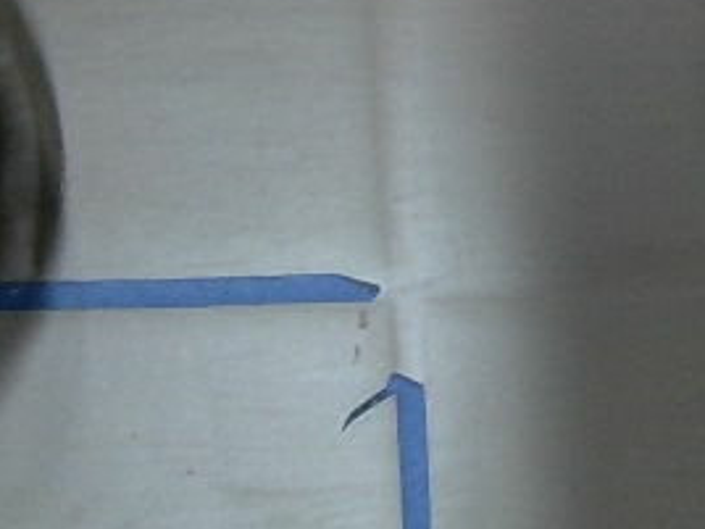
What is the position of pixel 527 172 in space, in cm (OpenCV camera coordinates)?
(5.6, -3.0, 39.3)

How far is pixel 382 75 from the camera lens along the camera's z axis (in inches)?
15.52

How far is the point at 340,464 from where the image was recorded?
0.429m

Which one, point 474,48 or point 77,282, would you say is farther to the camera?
point 77,282

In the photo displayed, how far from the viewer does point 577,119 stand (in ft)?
1.266

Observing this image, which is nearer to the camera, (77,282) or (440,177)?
(440,177)

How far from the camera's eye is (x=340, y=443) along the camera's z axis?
16.82 inches

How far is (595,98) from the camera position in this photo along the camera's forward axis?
15.09 inches

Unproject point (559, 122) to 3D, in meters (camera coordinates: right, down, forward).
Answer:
(0.065, -0.045, 0.387)

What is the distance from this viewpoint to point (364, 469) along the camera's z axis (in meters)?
0.428

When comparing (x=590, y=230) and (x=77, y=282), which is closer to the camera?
(x=590, y=230)

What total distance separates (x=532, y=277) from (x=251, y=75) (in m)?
0.112

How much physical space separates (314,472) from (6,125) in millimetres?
152

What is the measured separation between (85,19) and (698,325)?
220mm

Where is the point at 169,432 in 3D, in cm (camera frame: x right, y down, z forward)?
(-6.1, 5.7, 43.7)

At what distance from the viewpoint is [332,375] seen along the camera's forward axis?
422mm

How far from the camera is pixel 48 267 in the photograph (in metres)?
0.430

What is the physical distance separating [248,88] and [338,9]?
0.127ft

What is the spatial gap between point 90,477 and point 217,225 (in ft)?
0.333

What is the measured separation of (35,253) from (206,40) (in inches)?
3.65

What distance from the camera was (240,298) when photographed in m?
0.420
